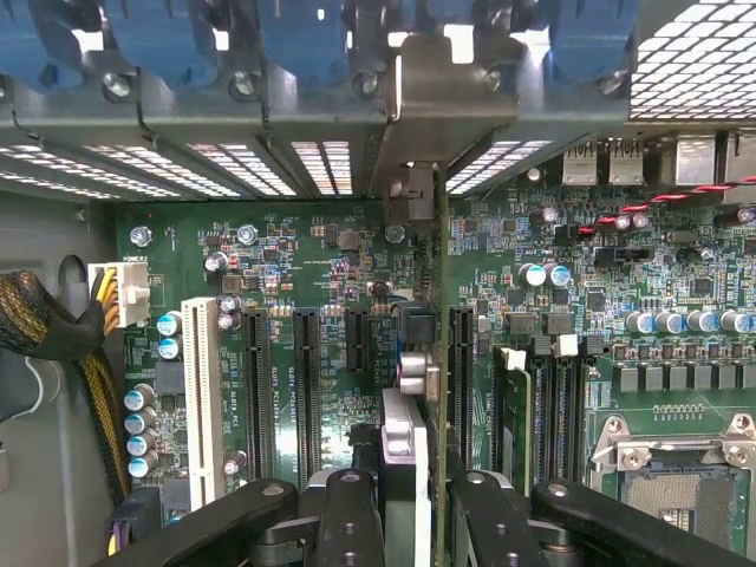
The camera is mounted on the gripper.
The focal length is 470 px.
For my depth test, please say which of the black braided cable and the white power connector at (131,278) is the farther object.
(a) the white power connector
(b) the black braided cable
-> a
